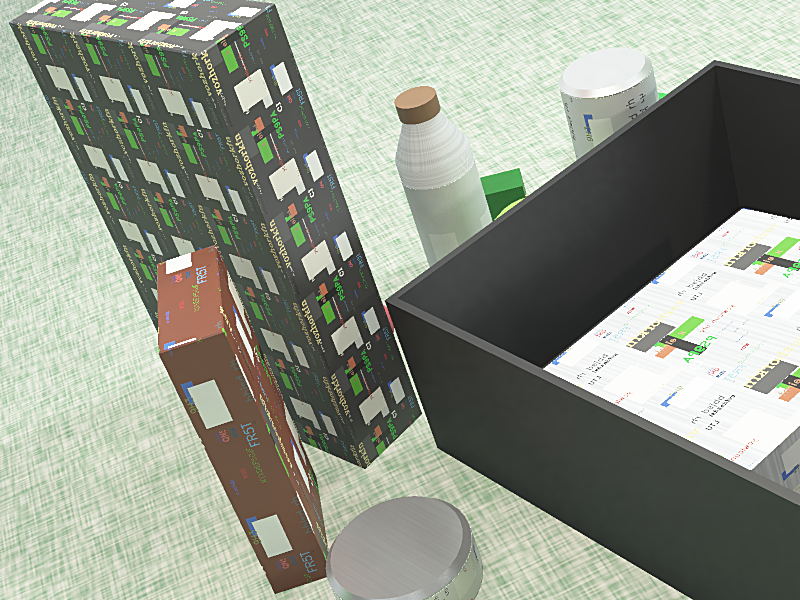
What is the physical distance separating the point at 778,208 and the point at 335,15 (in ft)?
2.202

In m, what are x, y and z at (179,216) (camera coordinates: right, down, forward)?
(-0.135, -0.051, 0.858)

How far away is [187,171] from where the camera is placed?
2.678 ft

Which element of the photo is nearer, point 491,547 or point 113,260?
point 491,547

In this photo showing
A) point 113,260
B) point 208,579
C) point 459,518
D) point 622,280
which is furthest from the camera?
point 113,260

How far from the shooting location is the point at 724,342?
79.7cm

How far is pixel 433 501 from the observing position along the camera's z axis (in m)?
0.805

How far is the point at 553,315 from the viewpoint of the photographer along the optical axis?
3.010 ft

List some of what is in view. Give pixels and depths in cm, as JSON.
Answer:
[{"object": "bottle", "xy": [438, 175], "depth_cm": 97.8}]

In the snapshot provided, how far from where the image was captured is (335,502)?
0.881m

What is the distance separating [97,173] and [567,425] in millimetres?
357

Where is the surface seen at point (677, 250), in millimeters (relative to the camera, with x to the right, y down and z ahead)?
(193, -34, 978)

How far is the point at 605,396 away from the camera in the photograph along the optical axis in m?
0.793

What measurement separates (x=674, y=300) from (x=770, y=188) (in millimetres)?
169

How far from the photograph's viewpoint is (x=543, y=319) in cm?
91.3

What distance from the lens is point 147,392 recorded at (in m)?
1.036

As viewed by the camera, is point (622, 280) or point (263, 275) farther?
point (622, 280)

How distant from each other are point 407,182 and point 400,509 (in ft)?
0.901
